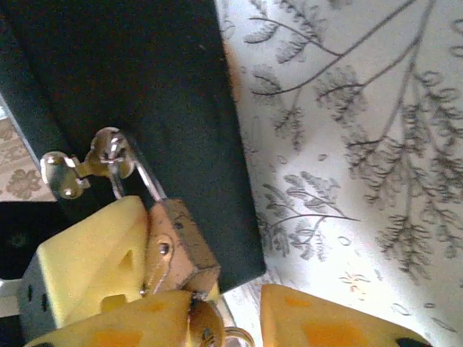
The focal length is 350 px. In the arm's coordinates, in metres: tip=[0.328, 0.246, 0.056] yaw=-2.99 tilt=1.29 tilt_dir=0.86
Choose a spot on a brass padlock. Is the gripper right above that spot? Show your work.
Brass padlock: at (183, 255)
Going straight down, the gripper lands at: (358, 245)
Gap right in the image ≈ -0.016 m
Gap up in the image ≈ -0.001 m
Image right, in the arm's axes = (cos(yaw), sin(yaw)) = (cos(-2.99), sin(-2.99)) = (-0.989, -0.151)
Image up, in the arm's axes = (-sin(yaw), cos(yaw)) = (0.151, -0.989)
Move = gap right * image right + gap up * image up = -0.016 * (-0.989, -0.151) + (-0.001) * (0.151, -0.989) = (0.016, 0.003) m
Goal = tip + move = (0.328, 0.246) + (0.016, 0.003) = (0.344, 0.249) m
Length of the move = sqrt(0.016^2 + 0.003^2) = 0.016 m
Lined up (within 0.02 m)? 0.016 < 0.02, so yes
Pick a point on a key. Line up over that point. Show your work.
Key: at (206, 318)
Going straight down, the gripper lands at: (358, 245)
Gap right in the image ≈ 0.001 m
Gap up in the image ≈ -0.015 m
Image right, in the arm's axes = (cos(yaw), sin(yaw)) = (cos(-2.99), sin(-2.99)) = (-0.989, -0.151)
Image up, in the arm's axes = (-sin(yaw), cos(yaw)) = (0.151, -0.989)
Move = gap right * image right + gap up * image up = 0.001 * (-0.989, -0.151) + (-0.015) * (0.151, -0.989) = (-0.003, 0.015) m
Goal = tip + move = (0.328, 0.246) + (-0.003, 0.015) = (0.325, 0.261) m
Length of the move = sqrt((-0.003)^2 + 0.015^2) = 0.015 m
Lined up already (within 0.02 m)? 0.015 < 0.02, so yes
